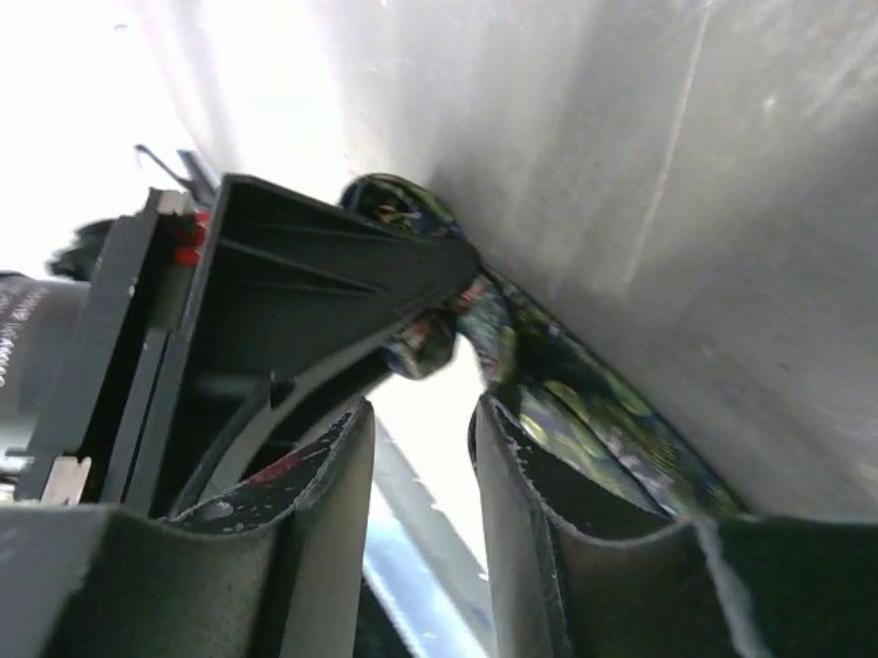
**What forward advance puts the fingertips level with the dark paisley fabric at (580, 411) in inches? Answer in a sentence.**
The forward distance from the fingertips along the tool axis to the dark paisley fabric is 0.2 inches.

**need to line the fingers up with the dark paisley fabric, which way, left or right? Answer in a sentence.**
For alignment with the dark paisley fabric, the direction of travel is right.

